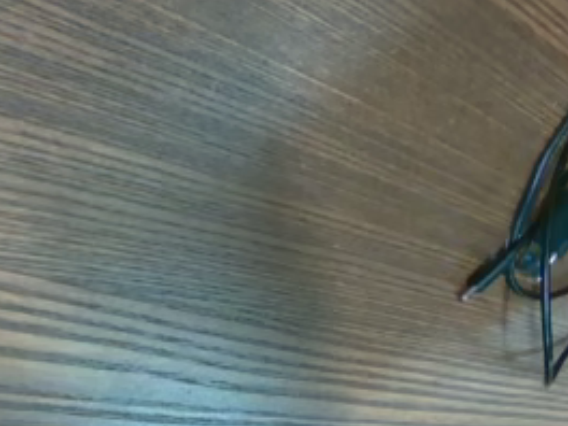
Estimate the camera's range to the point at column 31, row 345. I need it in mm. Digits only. 180
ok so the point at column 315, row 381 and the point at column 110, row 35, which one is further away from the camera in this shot point at column 315, row 381
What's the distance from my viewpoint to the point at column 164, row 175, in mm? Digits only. 184
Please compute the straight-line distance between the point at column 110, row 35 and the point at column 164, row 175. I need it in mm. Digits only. 37
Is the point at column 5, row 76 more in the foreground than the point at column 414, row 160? Yes.
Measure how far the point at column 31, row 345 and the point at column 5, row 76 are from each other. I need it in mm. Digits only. 69
